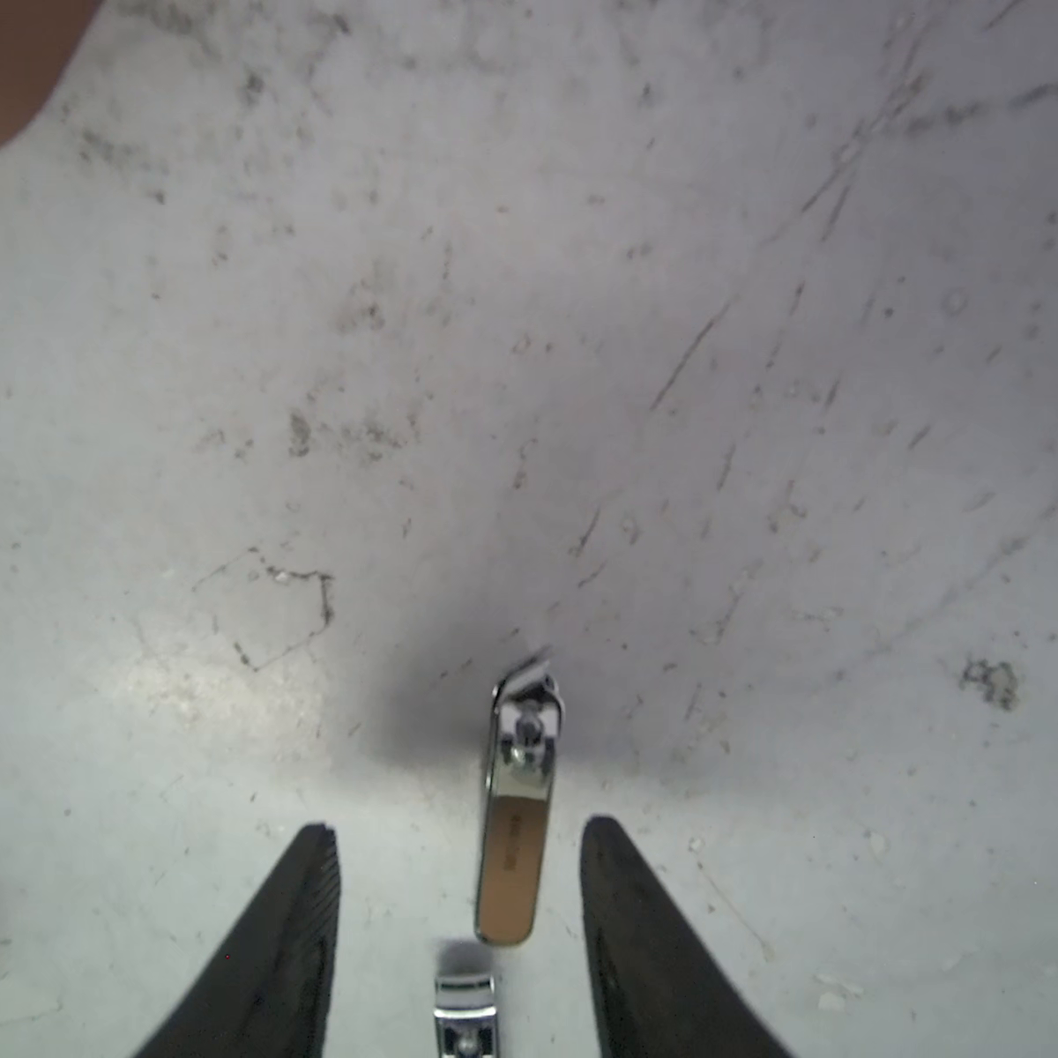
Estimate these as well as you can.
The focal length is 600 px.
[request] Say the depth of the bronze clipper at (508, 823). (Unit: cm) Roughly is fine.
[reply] 11 cm, roughly.
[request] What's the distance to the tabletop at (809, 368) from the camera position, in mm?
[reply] That's 102 mm.
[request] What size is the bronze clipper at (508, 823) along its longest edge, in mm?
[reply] It comes to about 56 mm.
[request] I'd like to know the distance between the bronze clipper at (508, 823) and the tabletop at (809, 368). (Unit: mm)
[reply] 92 mm or so.
